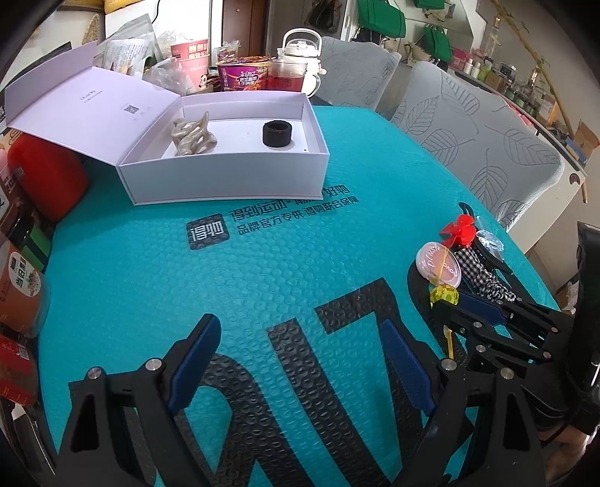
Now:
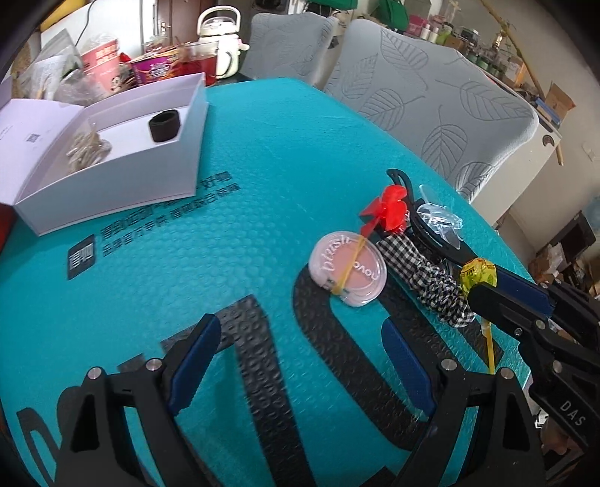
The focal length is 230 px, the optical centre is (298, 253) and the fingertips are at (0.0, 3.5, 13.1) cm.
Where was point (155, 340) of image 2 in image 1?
[311, 306]
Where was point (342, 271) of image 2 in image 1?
[438, 268]
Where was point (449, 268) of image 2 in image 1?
[498, 275]
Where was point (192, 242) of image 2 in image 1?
[331, 235]
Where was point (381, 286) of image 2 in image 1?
[459, 281]
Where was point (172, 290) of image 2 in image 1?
[322, 269]
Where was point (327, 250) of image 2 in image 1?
[428, 253]
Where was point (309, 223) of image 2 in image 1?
[411, 234]
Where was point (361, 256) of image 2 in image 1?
[446, 260]
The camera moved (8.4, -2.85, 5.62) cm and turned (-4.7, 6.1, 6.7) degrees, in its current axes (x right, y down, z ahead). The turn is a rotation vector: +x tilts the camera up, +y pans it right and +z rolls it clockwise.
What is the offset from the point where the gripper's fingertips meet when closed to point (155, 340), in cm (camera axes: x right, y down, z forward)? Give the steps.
In image 1: (311, 306)
Lens distortion: too large to triangulate
Estimated depth ~ 11.8 cm
Right of the camera ~ -9.1 cm
Down from the camera ~ 5.5 cm
From the fingertips = (right, down, depth) - fingertips = (-9.1, 5.5, 11.8) - (0.0, 3.5, 13.1) = (-9.1, 2.0, -1.3) cm
Between the fingers? no
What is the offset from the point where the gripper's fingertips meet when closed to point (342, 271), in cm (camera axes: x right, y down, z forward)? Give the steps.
In image 1: (438, 268)
Lens distortion: too large to triangulate
Estimated depth ~ 14.9 cm
Right of the camera = (x - centre x) * depth / focal length = (342 - 298) * 14.9 / 230 = 2.9 cm
Down from the camera = (y - centre y) * depth / focal length = (271 - 253) * 14.9 / 230 = 1.2 cm
From the fingertips = (right, down, depth) - fingertips = (2.9, 1.2, 14.9) - (0.0, 3.5, 13.1) = (2.9, -2.3, 1.8) cm
Between the fingers? no
